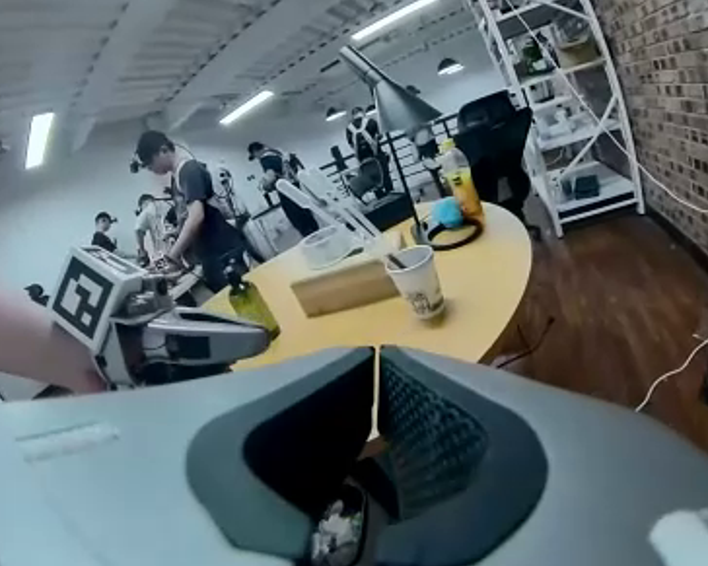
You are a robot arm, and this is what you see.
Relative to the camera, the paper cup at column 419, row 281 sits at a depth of forty-two centimetres.
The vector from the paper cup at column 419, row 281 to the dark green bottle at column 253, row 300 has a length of thirty-three centimetres.
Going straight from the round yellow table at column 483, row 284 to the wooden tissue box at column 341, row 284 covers twenty-six centimetres.
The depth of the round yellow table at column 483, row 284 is forty-six centimetres.
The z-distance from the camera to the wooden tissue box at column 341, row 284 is fifty-seven centimetres.
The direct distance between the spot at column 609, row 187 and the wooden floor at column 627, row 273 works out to seventy-nine centimetres.
